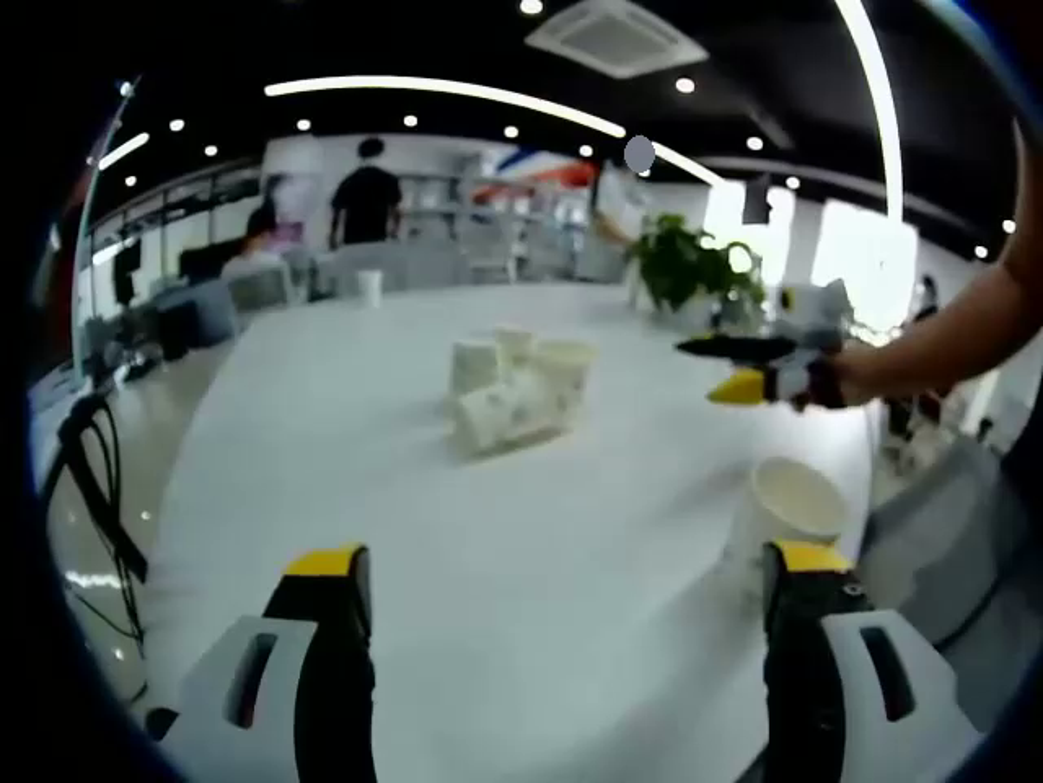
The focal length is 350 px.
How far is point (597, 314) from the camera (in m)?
0.91
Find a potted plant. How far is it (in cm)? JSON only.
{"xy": [686, 273], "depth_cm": 76.7}
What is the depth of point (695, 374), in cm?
58.8
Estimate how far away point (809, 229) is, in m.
3.58
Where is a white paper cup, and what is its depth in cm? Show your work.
Location: (476, 358)
Opposite edges: (452, 367), (501, 367)
Apparent size = 501 − 452 = 49 px
Real size ≈ 5.3 cm
Distance = focal length × real size / apparent size = 350 × 5.3 / 49 = 37.9 cm
